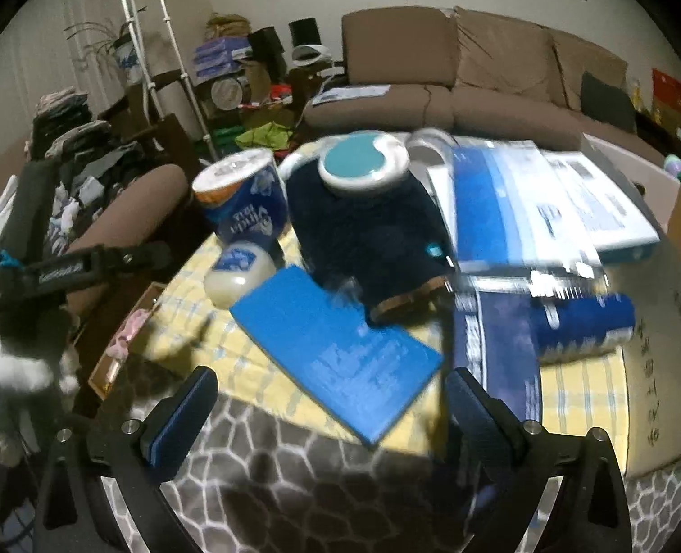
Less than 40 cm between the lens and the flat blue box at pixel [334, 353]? yep
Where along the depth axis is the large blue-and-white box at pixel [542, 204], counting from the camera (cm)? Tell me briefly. 15.7 cm or so.
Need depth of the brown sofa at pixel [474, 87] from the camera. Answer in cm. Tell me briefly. Close to 102.0 cm.
